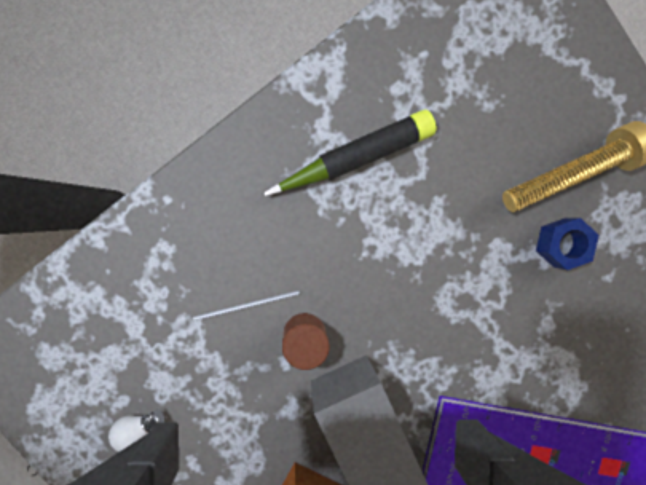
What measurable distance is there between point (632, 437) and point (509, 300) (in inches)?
5.47

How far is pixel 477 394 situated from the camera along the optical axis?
0.318m

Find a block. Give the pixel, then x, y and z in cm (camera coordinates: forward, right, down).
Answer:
[364,431], at (25.9, 2.6, 11.9)

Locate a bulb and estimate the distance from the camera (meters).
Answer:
(133, 428), 0.282 meters

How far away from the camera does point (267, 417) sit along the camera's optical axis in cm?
30.8

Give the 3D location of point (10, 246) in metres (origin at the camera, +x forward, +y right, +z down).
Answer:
(0.983, -0.758, 0.010)

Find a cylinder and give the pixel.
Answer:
(305, 342)

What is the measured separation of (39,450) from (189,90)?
86.8 cm

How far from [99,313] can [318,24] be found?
0.913m

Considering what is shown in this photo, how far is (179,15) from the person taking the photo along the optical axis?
3.208ft

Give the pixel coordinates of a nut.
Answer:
(578, 248)

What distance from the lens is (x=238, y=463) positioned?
1.013 feet

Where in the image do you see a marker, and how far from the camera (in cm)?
(362, 150), 28.2 cm

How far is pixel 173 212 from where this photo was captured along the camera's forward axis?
0.294 metres

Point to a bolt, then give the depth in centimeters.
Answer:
(621, 150), 29.1 centimeters

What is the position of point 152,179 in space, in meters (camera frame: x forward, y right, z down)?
(0.292, -0.120, -0.044)

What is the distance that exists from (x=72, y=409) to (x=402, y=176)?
29.7 centimetres

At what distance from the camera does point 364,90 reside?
298 millimetres

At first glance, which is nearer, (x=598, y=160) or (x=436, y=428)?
(x=598, y=160)

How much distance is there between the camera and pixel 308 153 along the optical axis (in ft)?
0.978

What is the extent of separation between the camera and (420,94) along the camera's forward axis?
0.987 ft
